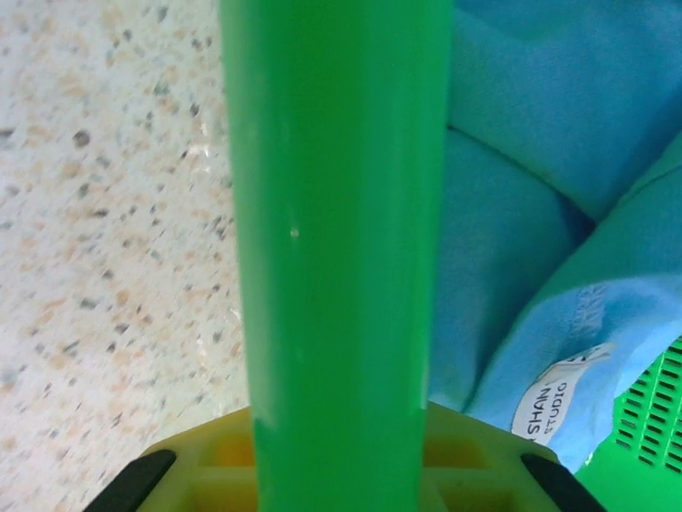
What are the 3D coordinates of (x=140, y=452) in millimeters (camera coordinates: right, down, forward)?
(-60, 59, 123)

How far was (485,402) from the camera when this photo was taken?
131mm

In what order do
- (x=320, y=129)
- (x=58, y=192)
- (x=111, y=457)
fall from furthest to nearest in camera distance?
(x=111, y=457) → (x=58, y=192) → (x=320, y=129)

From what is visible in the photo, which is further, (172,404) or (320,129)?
(172,404)

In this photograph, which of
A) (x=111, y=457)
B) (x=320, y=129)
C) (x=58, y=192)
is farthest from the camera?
(x=111, y=457)

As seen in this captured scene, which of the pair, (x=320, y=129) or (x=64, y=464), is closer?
(x=320, y=129)

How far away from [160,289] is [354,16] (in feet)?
0.317

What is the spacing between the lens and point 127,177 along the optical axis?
0.103 meters

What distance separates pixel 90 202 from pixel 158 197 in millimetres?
16

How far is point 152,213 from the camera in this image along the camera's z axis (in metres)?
0.109

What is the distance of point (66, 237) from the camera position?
100mm

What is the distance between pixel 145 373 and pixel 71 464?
3.1cm

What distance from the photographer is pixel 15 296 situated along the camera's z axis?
98mm

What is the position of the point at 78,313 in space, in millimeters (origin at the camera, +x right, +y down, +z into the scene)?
(-67, 15, 105)

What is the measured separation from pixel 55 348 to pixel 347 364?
96 millimetres

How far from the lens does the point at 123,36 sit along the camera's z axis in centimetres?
9.6

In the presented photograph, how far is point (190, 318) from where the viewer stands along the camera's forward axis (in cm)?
12.1

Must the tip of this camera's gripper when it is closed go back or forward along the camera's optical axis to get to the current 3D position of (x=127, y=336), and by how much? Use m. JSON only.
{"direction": "forward", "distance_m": 0.020}

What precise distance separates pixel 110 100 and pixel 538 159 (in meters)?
0.126

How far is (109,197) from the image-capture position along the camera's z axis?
0.336 feet

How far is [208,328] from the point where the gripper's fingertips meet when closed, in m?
0.053

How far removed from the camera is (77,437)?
4.44 inches

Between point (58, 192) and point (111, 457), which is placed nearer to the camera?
point (58, 192)

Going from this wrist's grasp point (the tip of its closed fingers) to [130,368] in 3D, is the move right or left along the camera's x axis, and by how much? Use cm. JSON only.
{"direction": "left", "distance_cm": 6.0}

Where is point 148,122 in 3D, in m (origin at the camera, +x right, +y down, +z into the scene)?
(-0.048, -0.033, 0.103)

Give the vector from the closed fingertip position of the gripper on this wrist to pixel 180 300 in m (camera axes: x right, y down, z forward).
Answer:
(-0.047, -0.021, 0.025)
